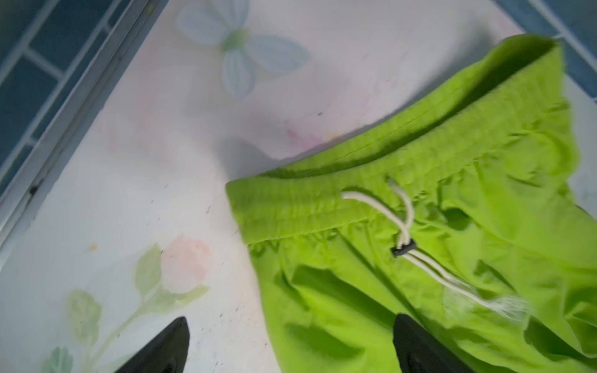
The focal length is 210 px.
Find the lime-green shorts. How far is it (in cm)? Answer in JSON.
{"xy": [477, 152], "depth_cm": 20.6}
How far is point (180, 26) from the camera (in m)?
0.184
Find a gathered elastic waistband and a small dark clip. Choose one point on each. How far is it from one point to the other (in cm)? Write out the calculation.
Gathered elastic waistband: at (492, 100), depth ≈ 20.3 cm
Small dark clip: at (396, 251), depth ≈ 19.6 cm
Offset across the image ≈ 16.6 cm
Depth offset = 20.3 − 19.6 = 0.7 cm
Total distance = √(offset across the image² + depth offset²) = √(16.6² + 0.7²) = 16.6 cm
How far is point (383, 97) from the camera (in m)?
0.224
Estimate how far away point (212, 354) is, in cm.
18.4
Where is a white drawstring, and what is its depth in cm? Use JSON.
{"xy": [508, 306], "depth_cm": 21.1}
